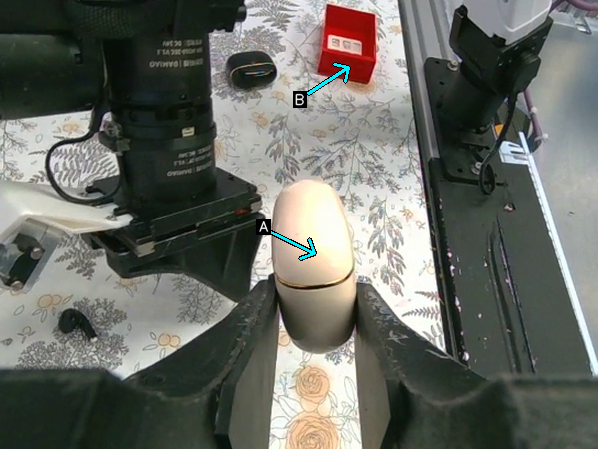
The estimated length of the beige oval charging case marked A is 5.0 centimetres.
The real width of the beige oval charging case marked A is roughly 2.2 centimetres.
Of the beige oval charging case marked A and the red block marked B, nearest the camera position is the beige oval charging case.
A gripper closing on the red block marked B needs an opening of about 7.0 centimetres.
